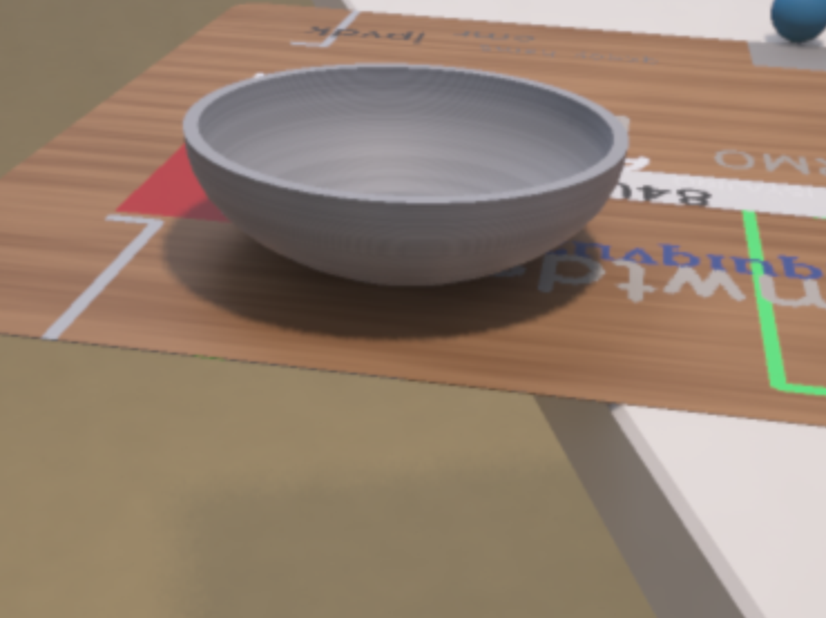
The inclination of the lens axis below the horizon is 26°.
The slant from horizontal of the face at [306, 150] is 45°.
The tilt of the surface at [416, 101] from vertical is 19°.
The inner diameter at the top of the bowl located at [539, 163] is 102 millimeters.
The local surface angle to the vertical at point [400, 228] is 12°.
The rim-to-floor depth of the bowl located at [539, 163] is 29 millimeters.
